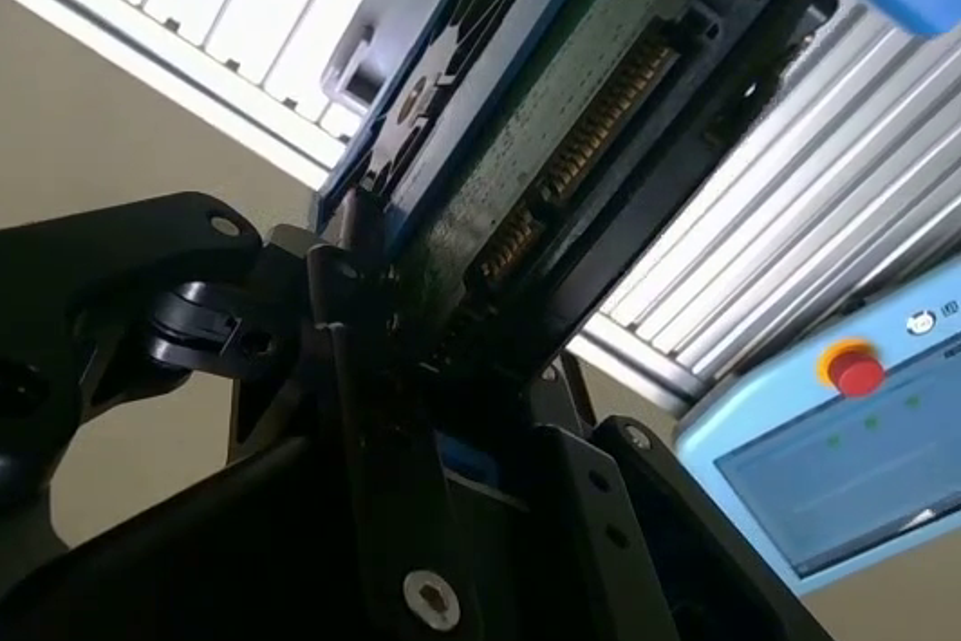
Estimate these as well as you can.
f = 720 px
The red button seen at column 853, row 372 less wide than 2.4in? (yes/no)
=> yes
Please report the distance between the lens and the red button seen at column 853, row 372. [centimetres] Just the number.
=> 44
